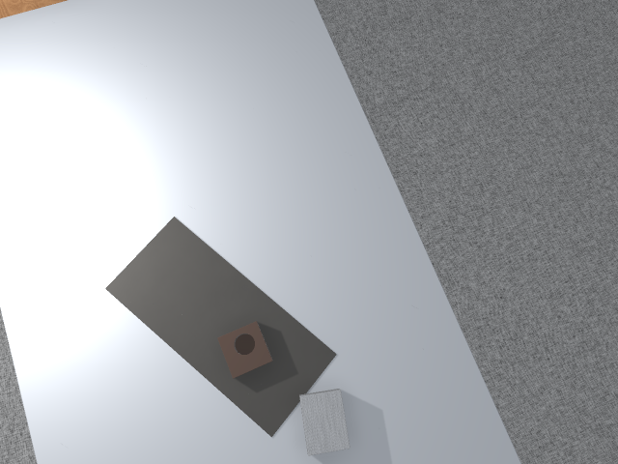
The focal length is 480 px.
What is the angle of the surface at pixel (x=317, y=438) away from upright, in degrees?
90
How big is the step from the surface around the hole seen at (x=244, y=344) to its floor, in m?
0.024
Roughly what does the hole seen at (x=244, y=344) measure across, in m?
0.045
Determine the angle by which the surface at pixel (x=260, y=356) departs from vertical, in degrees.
90
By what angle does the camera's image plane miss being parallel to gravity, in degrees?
75
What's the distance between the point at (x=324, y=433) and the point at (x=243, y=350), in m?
0.241
